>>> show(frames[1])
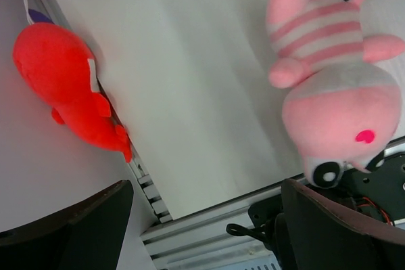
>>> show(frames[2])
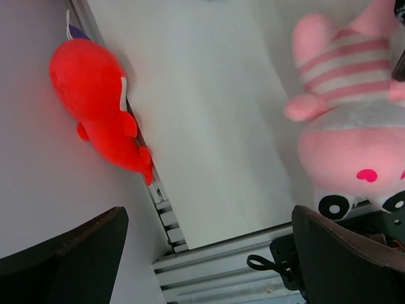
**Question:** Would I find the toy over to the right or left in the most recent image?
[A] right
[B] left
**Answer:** A

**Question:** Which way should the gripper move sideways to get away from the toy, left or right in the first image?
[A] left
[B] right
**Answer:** B

